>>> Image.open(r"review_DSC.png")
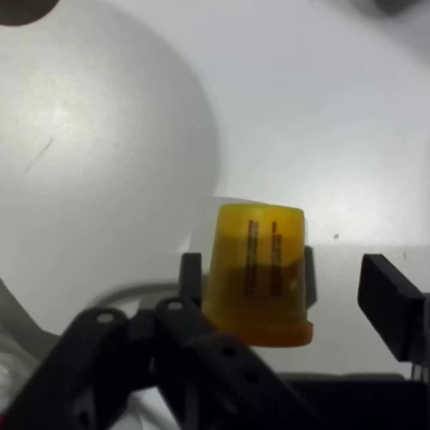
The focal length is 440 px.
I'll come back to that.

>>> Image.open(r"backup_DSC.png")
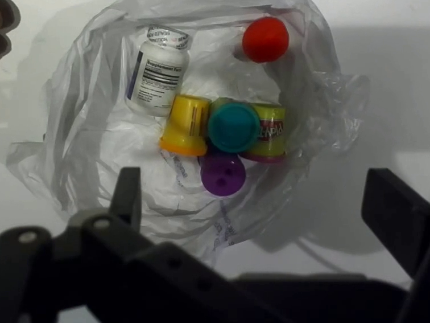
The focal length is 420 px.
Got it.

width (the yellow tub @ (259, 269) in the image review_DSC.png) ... 3.9cm
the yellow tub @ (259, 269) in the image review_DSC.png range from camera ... 16.8cm
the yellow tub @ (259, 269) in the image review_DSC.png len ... 5.6cm
